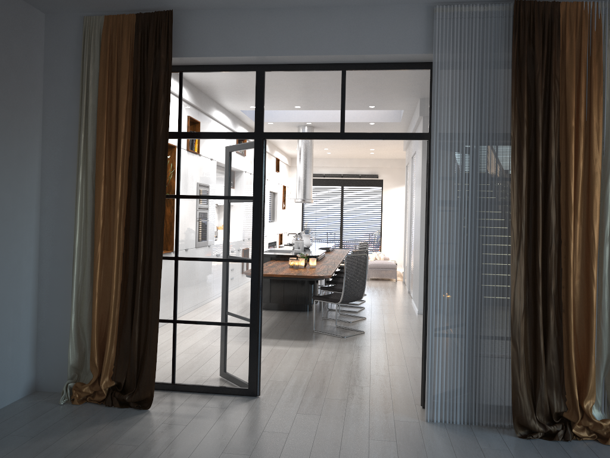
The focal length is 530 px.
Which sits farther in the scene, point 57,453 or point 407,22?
point 407,22

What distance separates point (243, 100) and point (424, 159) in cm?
457

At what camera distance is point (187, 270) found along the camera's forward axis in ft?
14.4

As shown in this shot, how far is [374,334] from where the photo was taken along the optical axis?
6715 mm

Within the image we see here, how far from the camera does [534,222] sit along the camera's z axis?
12.1 feet

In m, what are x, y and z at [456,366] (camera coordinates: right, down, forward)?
(1.09, 1.10, 3.83)

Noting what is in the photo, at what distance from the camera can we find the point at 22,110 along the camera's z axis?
4.08 meters

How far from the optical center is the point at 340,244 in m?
16.9

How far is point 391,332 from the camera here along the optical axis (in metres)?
6.85

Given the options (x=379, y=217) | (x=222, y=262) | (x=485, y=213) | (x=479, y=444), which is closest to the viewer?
(x=479, y=444)

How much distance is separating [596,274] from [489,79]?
61.1 inches

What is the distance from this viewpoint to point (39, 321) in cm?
431

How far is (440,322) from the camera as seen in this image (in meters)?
3.84

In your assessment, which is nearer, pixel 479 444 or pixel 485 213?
pixel 479 444

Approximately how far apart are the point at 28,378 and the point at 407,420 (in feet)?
9.80

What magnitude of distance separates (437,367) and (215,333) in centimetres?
178

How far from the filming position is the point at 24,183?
162 inches

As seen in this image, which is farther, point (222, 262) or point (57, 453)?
point (222, 262)

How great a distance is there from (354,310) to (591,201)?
5.16 m

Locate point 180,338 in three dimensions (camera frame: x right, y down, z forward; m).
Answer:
(-1.03, 1.02, 4.38)

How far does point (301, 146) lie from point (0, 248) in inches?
297

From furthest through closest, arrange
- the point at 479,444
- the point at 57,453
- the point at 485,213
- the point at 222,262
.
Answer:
the point at 222,262
the point at 485,213
the point at 479,444
the point at 57,453

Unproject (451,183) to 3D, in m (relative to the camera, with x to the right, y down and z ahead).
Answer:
(1.07, -0.23, 3.87)
